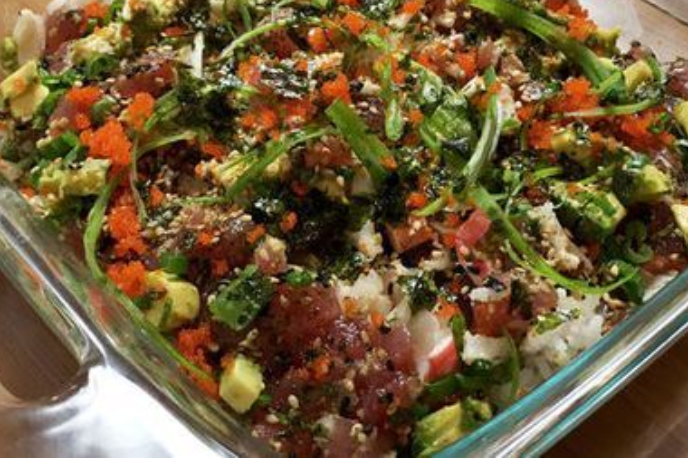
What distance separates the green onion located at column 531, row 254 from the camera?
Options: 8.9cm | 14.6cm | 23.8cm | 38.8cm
38.8cm
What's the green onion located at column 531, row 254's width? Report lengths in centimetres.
0.5cm
